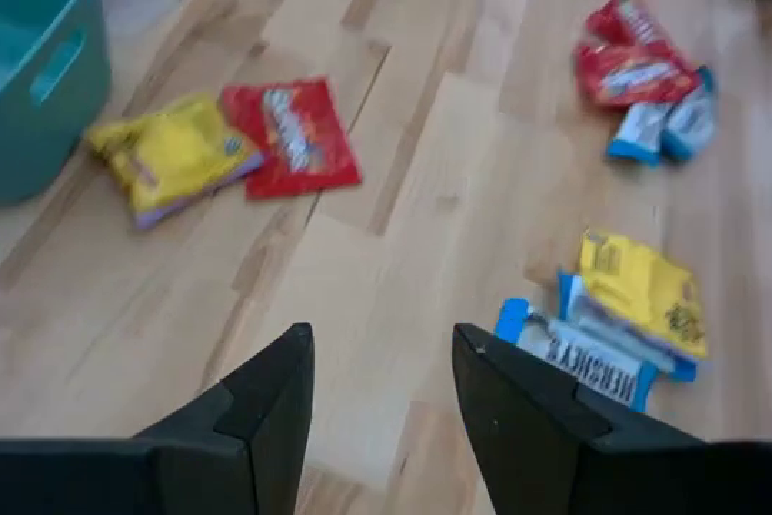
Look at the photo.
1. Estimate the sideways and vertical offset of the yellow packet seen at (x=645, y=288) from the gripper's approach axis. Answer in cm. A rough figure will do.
17 cm to the right and 5 cm down
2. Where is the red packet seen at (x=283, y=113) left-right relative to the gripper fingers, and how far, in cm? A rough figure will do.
5 cm to the left
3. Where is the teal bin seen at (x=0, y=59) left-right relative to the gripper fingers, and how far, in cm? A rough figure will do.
22 cm to the left
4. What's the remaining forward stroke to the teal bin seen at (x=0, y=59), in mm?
203 mm
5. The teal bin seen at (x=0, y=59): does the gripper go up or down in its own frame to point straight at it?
up
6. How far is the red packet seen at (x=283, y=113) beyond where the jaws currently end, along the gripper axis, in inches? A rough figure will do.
8 in
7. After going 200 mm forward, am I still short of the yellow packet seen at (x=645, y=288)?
nope
